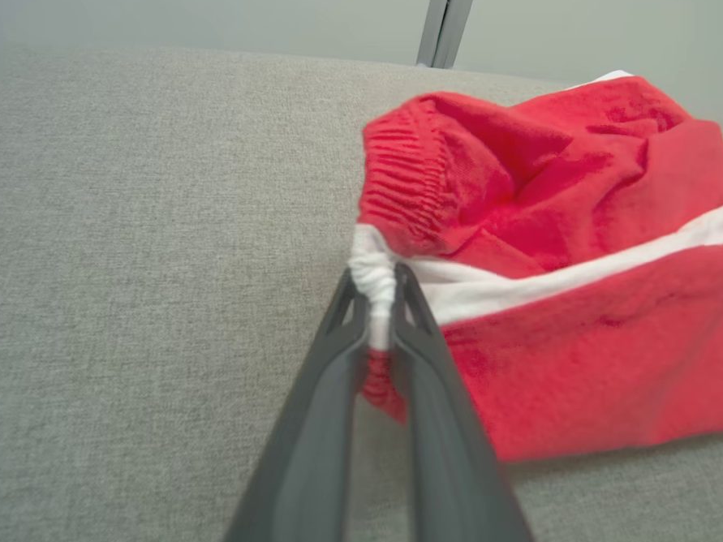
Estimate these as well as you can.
**Along the viewing direction, how far away is the surface at column 412, row 147?**
10 cm

**Which one's nearer, the surface at column 75, row 69 or the surface at column 625, row 298?**
the surface at column 625, row 298

**The surface at column 135, row 189 is further than the surface at column 420, row 107 by how much?**
8 cm

**How far off is the surface at column 143, row 32 from whoever took this picture?**
60 cm

